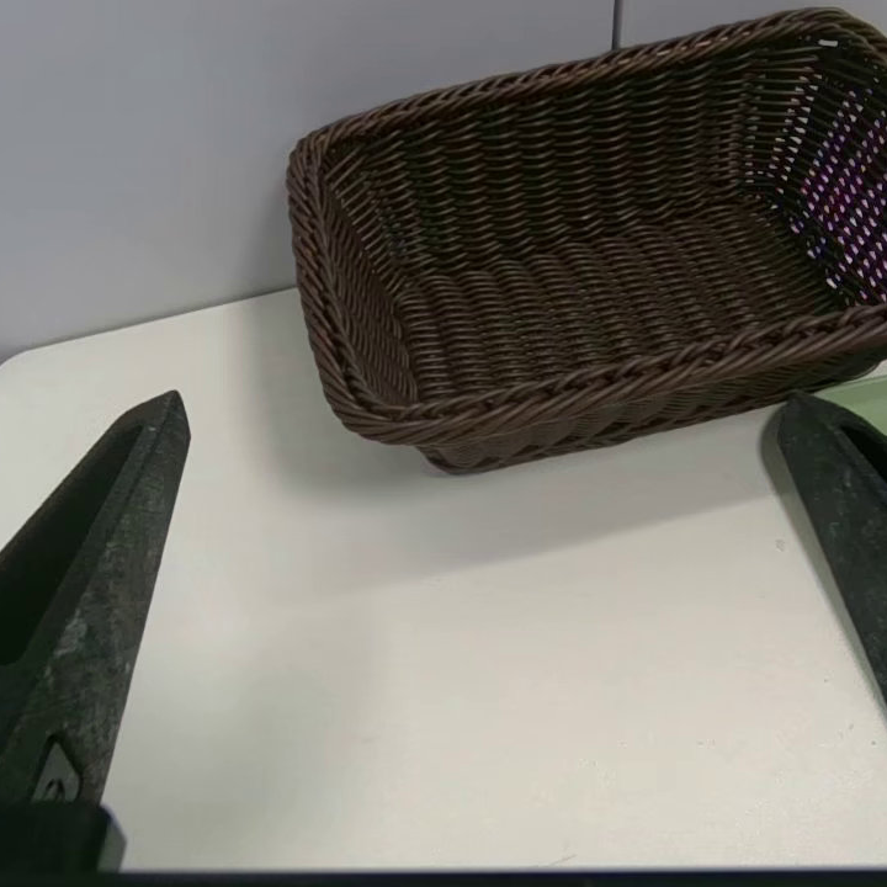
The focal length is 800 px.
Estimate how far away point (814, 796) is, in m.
0.30
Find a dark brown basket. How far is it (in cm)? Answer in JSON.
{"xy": [631, 238], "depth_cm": 46.0}
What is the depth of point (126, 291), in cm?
47.8
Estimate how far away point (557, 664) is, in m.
0.35
